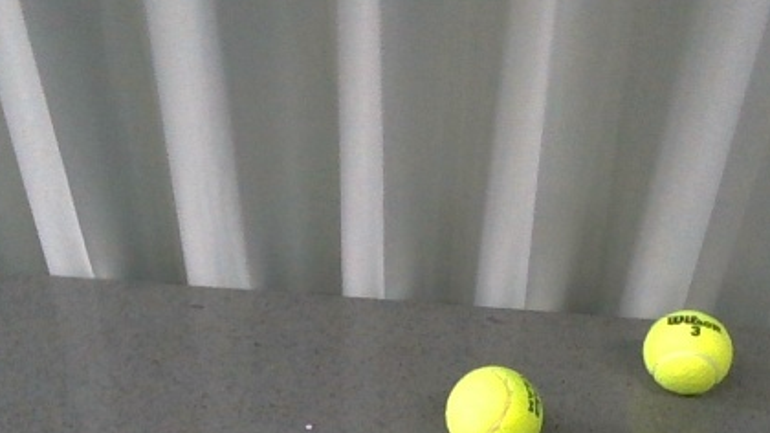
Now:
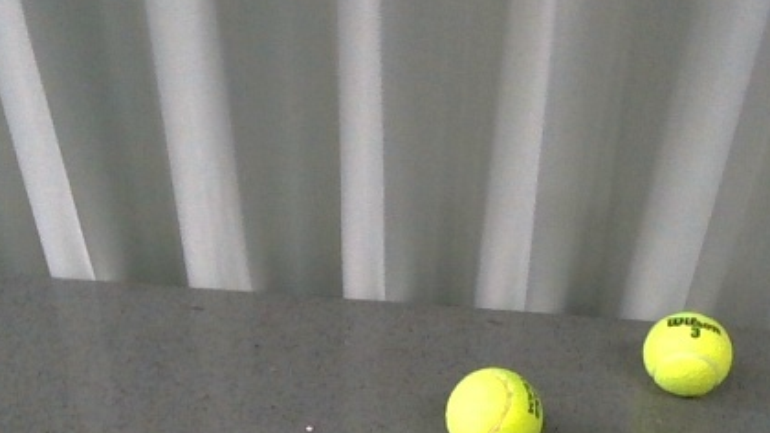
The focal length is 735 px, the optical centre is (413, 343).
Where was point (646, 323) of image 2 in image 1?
[646, 322]
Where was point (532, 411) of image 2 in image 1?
[532, 410]
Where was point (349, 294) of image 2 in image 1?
[348, 292]
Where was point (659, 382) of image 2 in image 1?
[659, 380]
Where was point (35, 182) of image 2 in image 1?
[34, 180]
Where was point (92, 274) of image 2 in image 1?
[91, 272]
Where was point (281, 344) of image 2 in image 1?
[280, 342]
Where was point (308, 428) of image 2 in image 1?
[308, 426]
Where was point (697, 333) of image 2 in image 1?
[697, 331]
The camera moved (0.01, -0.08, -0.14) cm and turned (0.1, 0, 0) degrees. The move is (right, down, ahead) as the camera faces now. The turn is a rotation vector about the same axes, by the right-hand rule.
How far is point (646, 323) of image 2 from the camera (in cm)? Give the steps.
Match in image 1: (646, 322)
Lens distortion: small
With the camera's turn undone = (646, 322) rotated by (-0.1, 0, 0) degrees = (646, 323)
Disparity in x = 646 - 646 = 0 px, too small to triangulate
Depth ≈ 71.2 cm
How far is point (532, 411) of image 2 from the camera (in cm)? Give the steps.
Match in image 1: (532, 410)
Lens distortion: small
With the camera's turn undone = (532, 410) rotated by (-0.1, 0, 0) degrees = (532, 411)
Disparity in x = 532 - 532 = 0 px, too small to triangulate
Depth ≈ 49.5 cm
